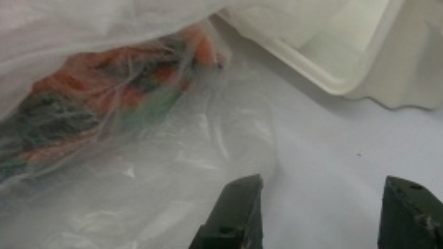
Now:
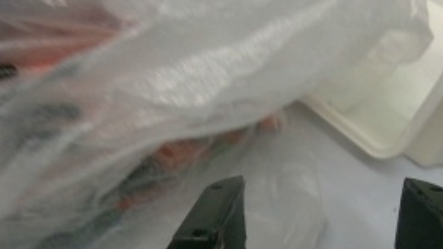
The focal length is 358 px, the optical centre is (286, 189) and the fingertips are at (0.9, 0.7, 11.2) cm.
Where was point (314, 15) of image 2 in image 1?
out of view
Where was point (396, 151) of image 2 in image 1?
[354, 85]
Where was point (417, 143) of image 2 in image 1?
[380, 78]
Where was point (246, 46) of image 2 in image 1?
out of view
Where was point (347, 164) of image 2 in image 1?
[304, 108]
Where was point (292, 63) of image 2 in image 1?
out of view
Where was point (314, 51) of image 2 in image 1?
out of view
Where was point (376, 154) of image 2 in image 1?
[333, 91]
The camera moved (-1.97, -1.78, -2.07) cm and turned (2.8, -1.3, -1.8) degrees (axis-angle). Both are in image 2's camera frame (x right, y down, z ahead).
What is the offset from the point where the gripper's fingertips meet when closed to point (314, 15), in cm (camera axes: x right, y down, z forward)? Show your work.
Match in image 1: out of view, so can't triangulate
Estimated depth ≈ 13.4 cm
Right of the camera = (x - centre x) × depth / focal length = (314 - 286) × 13.4 / 358 = 1.0 cm
Down from the camera = (y - centre y) × depth / focal length = (15 - 189) × 13.4 / 358 = -6.5 cm
From the fingertips = (right, down, depth) - fingertips = (1.0, -6.5, 13.4) - (0.9, 0.7, 11.2) = (0.1, -7.2, 2.2) cm
Is that point where the fingertips would close? no
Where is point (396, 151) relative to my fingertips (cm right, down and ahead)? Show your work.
Match in image 1: (354, 85)
Lens distortion: small
Without the rotation = (354, 85) rotated by (-2.8, 1.3, 1.8) degrees = (364, 106)
Disparity in y = 106 - 151 = -45 px
Pixels from centre = 106 - 189 = -83 px
Depth = (focal length × move down - pixels from centre × move ahead) / disparity = (358 × (-1.78) - (-83) × (-2.07)) / (-45) = (-637.24 - 171.81) / (-45) = -809.05 / (-45) = 18.0 cm
Right of the camera = (x - centre x) × depth / focal length = (396 - 286) × 18.0 / 358 = 5.5 cm
Down from the camera = (y - centre y) × depth / focal length = (151 - 189) × 18.0 / 358 = -1.9 cm
From the fingertips = (right, down, depth) - fingertips = (5.5, -1.9, 18.0) - (0.9, 0.7, 11.2) = (4.6, -2.6, 6.8) cm
Is that point where the fingertips would close? no
